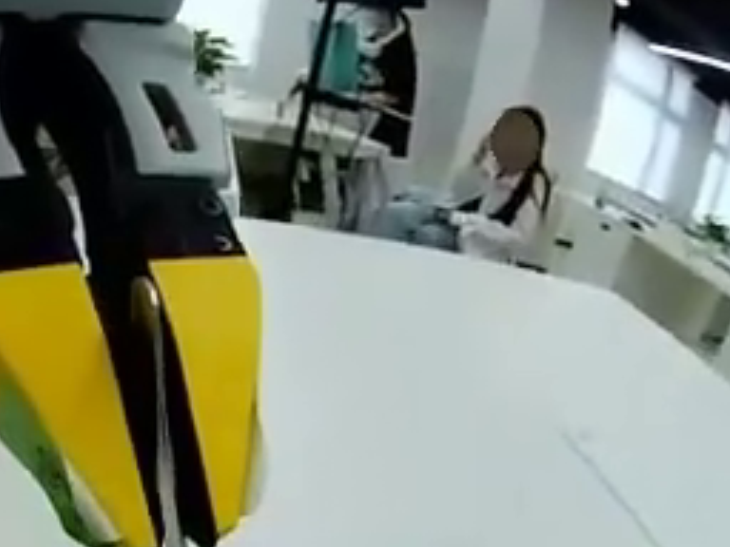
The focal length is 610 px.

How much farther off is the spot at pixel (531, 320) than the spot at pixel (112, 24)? 0.653 m.
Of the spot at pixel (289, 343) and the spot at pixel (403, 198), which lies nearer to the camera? The spot at pixel (289, 343).
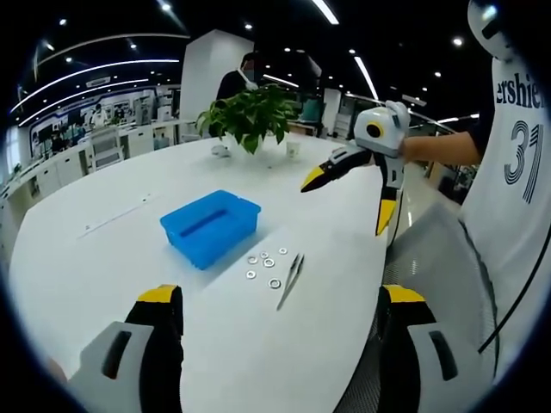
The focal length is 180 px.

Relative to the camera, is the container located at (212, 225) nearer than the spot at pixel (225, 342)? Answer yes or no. No.
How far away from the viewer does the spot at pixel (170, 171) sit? 0.610 m.
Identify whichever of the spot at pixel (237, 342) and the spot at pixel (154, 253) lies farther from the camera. The spot at pixel (154, 253).
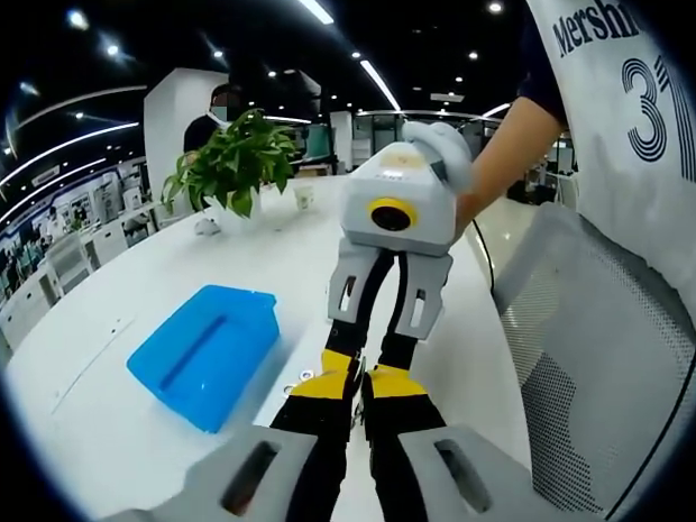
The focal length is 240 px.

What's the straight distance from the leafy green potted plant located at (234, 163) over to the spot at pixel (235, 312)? 0.341 m.
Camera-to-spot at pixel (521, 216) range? 3.175 m.
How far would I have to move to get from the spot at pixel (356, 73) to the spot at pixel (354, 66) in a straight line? 0.338 m.
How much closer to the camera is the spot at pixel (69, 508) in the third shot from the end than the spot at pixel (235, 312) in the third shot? 0.213 m.
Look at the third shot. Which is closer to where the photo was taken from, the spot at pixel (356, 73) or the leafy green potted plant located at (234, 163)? The leafy green potted plant located at (234, 163).
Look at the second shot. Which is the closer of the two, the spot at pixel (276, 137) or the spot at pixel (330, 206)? The spot at pixel (330, 206).
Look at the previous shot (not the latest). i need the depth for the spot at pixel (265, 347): 0.174 m.
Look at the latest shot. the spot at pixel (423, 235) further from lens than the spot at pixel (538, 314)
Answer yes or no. No.
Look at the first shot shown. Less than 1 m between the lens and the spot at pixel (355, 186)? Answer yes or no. No.
